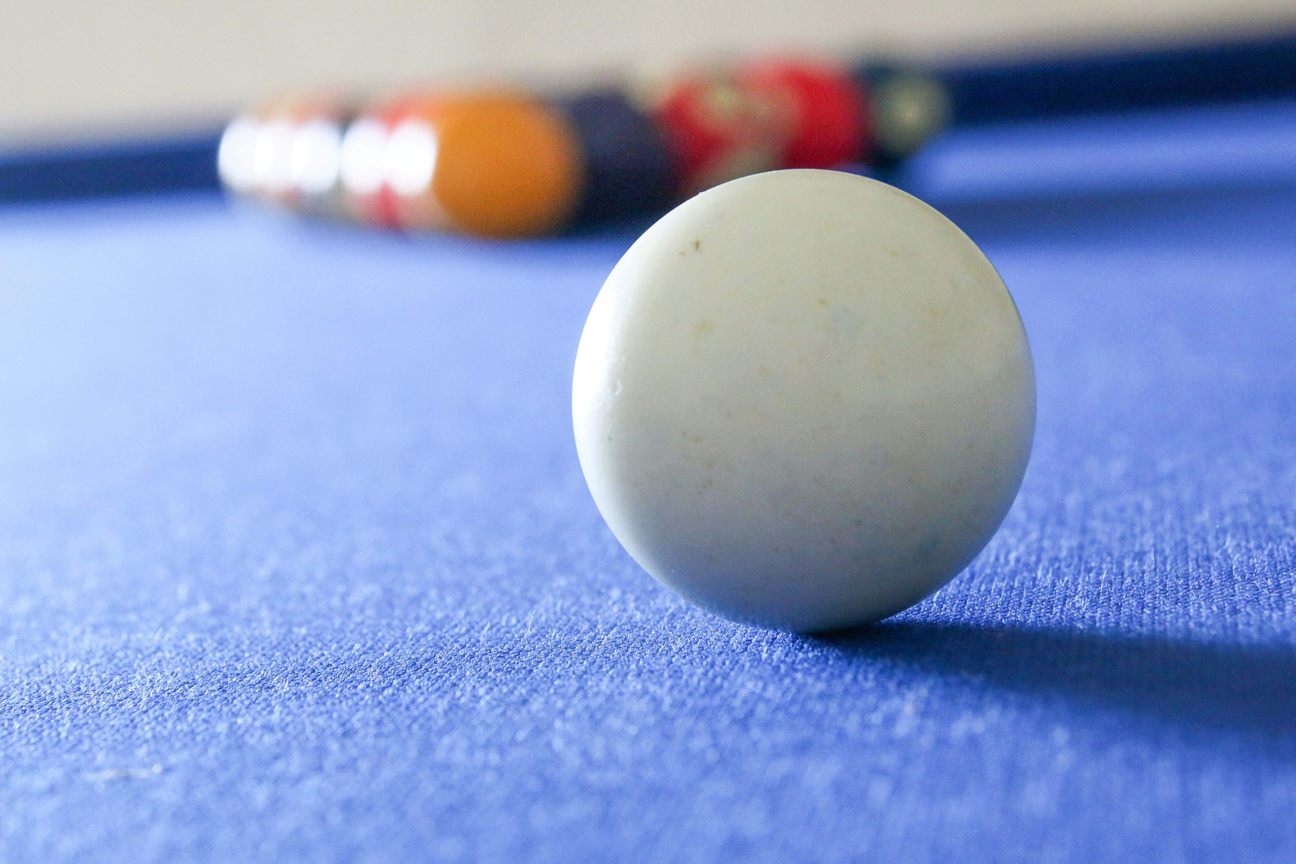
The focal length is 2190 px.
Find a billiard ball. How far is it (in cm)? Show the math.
Pixel: (805, 399)
Edge pixels: (576, 368), (1030, 430)
Span in pixels = sqrt((1030 - 576)^2 + (430 - 368)^2) = 458 px
Real span: about 5.7 cm
Depth = focal length * real span / span in pixels = 2190 * 5.7 / 458 = 27.3 cm
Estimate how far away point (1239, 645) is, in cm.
27.6
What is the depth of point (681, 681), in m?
0.279
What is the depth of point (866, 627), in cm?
29.4
